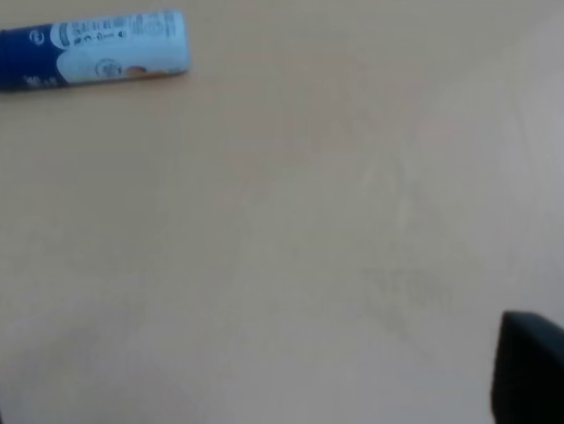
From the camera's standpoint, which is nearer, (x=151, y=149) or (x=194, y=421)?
(x=194, y=421)

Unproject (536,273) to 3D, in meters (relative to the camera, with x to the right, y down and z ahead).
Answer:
(0.172, 0.041, 0.452)

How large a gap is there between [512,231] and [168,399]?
0.857ft

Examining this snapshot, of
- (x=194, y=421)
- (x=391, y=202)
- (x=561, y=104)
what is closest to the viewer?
(x=194, y=421)

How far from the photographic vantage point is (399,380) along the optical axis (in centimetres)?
40.5

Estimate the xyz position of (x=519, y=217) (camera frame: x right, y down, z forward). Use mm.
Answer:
(171, 4, 480)

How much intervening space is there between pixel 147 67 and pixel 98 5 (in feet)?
0.407

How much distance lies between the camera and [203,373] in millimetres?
409

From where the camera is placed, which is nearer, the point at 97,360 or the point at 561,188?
the point at 97,360

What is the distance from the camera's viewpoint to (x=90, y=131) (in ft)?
1.752

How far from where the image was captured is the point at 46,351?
0.420 metres

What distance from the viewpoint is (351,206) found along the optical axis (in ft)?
1.597

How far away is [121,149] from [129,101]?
5.4 centimetres

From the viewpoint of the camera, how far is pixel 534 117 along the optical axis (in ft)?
1.775

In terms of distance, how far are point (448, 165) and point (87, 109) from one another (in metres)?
0.291

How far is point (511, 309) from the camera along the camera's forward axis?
17.11 inches

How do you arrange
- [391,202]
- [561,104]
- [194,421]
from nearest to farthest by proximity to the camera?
[194,421], [391,202], [561,104]

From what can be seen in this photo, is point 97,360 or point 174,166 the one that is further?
point 174,166

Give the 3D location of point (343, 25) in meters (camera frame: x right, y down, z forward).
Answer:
(0.056, -0.170, 0.614)

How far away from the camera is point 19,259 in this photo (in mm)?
461

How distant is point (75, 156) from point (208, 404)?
0.228 m

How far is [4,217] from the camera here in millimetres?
483

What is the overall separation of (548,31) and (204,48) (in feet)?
1.018
